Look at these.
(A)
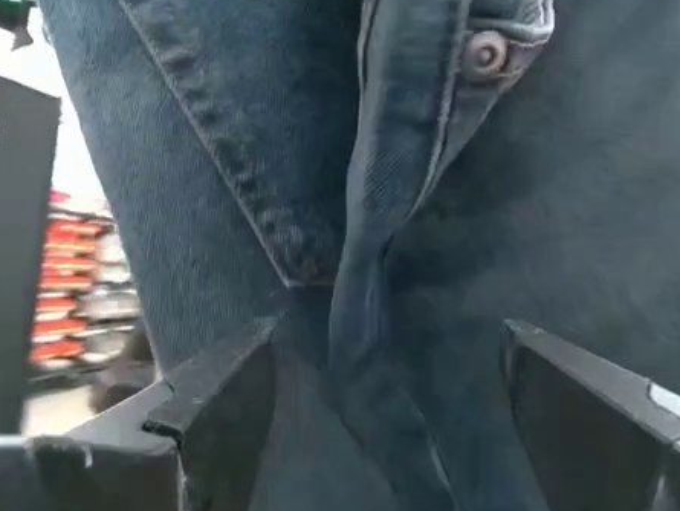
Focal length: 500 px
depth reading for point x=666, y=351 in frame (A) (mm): 137
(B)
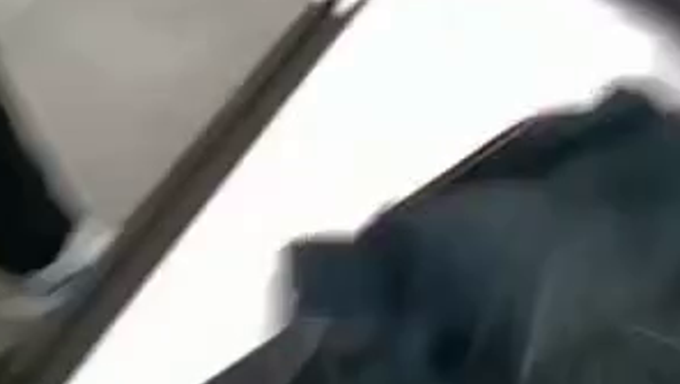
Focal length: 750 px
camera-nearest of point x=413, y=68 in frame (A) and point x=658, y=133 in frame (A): point x=413, y=68 in frame (A)
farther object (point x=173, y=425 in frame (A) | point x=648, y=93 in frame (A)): point x=648, y=93 in frame (A)
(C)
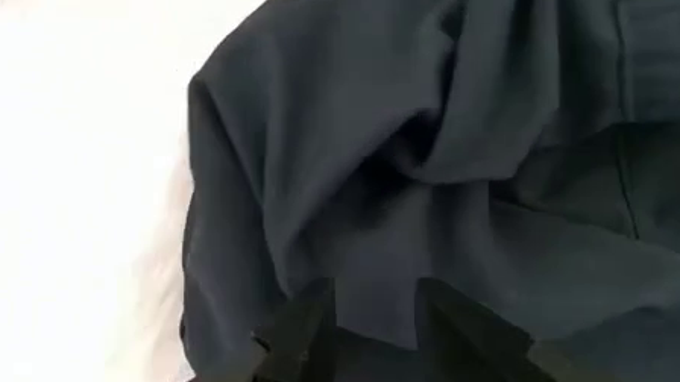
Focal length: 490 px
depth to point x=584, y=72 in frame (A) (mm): 140
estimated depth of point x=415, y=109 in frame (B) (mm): 364
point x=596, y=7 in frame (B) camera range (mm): 418
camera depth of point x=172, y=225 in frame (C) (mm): 160
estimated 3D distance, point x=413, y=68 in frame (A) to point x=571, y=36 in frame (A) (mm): 60
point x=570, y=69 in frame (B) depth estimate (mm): 394
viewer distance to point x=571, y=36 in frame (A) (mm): 139
